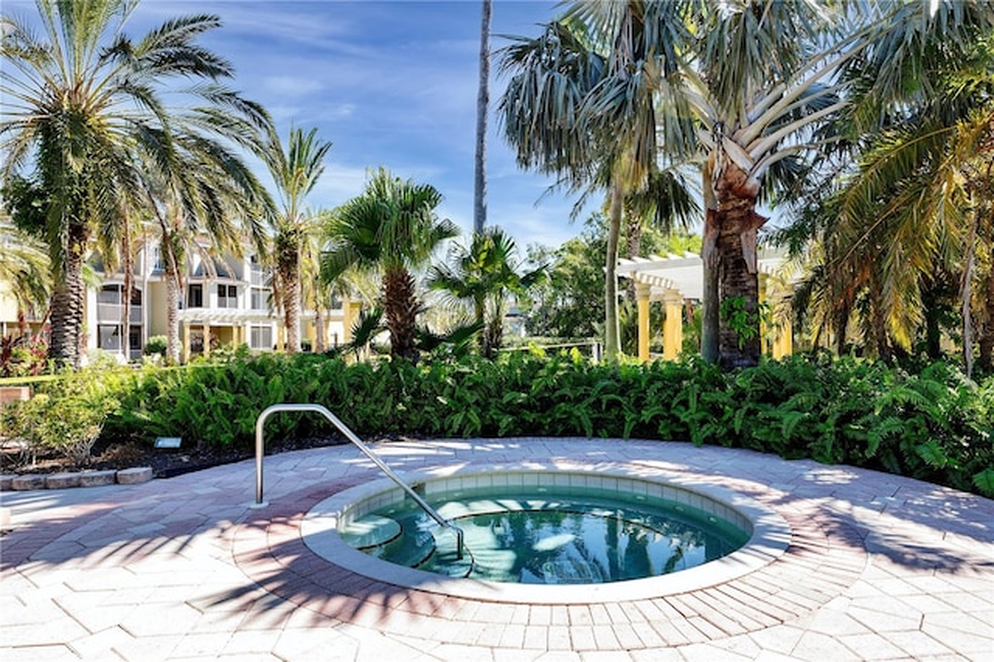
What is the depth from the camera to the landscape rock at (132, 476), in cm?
618.4
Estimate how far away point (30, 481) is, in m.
5.973
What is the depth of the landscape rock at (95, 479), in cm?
611.9
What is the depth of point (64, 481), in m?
6.016
